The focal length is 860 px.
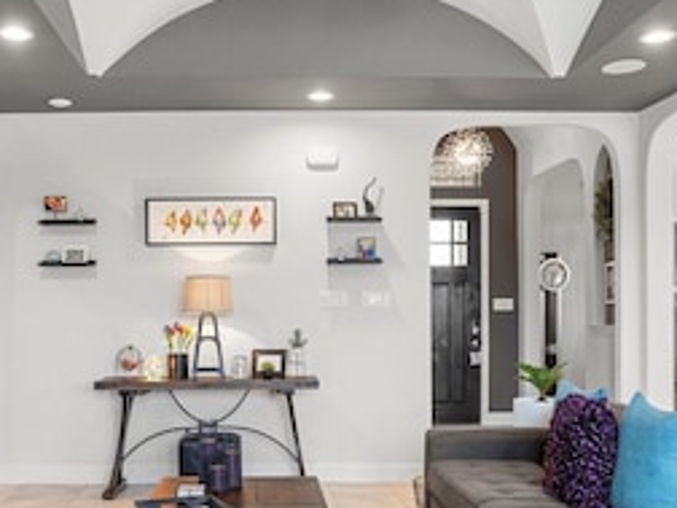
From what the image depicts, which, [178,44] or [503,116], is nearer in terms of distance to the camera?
[178,44]

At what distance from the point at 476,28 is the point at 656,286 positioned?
2.18 m

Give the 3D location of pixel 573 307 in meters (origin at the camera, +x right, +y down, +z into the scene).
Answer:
(2.23, 0.54, 8.35)

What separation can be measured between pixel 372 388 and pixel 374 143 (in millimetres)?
1739

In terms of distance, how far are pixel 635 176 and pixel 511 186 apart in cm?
326

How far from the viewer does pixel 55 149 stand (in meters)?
6.05

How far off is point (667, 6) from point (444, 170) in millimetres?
5143

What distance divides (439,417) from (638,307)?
3.57m

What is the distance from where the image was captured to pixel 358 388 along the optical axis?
608cm

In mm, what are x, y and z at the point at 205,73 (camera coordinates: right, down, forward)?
(-814, -1069, 5243)

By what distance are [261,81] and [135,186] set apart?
1.29m

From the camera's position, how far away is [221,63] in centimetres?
523

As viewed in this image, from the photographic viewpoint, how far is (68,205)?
19.7ft

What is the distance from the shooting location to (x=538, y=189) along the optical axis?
30.5 ft

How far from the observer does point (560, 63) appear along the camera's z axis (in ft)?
17.5

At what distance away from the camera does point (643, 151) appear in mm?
6268

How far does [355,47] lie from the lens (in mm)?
5343

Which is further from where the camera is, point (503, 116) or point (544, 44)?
point (503, 116)

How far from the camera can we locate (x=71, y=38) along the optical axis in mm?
4692

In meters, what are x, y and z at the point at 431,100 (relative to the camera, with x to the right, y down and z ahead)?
(0.61, -1.01, 5.97)
